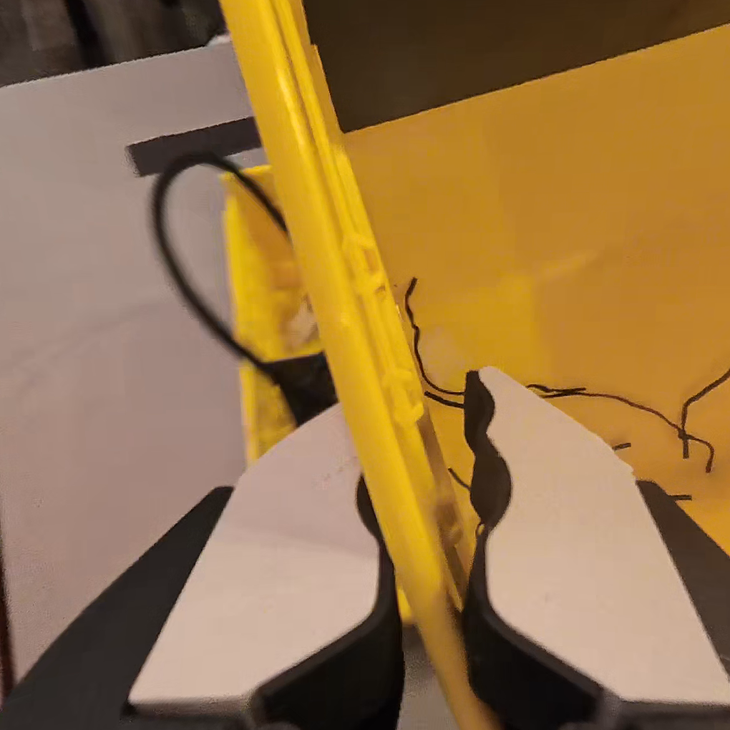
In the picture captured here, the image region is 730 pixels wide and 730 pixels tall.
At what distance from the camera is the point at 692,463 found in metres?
0.174

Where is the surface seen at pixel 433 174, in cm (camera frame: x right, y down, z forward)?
(2.2, -5.3, 17.3)

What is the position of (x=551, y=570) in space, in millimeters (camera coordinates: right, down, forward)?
(26, 28, 72)

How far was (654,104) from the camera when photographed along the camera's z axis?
174 millimetres

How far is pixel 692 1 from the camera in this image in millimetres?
154

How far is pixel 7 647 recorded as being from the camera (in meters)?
0.359

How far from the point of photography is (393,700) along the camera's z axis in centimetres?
29.3

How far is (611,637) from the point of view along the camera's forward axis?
6.2cm

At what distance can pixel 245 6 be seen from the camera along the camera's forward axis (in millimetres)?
84

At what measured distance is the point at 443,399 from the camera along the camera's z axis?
0.563 feet

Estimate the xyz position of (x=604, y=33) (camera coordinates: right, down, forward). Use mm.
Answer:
(65, -86, 157)

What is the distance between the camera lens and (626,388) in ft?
0.574
